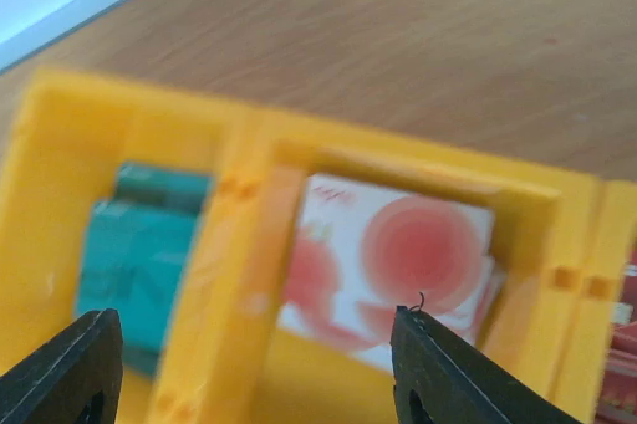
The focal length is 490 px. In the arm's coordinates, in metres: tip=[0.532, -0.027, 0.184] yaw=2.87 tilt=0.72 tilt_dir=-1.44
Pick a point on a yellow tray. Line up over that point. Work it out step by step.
Yellow tray: pixel (244, 391)
Spot straight below the gripper: (358, 293)
Offset right in the picture ~ -0.056 m
Offset up in the picture ~ -0.048 m
Picture right, in the arm's axes = (cos(yaw), sin(yaw)) = (cos(2.87), sin(2.87)) = (-0.963, 0.268)
Picture up, in the arm's axes = (-sin(yaw), cos(yaw)) = (-0.268, -0.963)
Move = offset right * picture right + offset up * picture up = -0.056 * (-0.963, 0.268) + (-0.048) * (-0.268, -0.963) = (0.067, 0.031) m
Goal = tip + move = (0.532, -0.027) + (0.067, 0.031) = (0.599, 0.004) m
Distance to move = sqrt(0.067**2 + 0.031**2) = 0.074 m
Already lined up (within 0.02 m)? 0.074 >= 0.02, so no
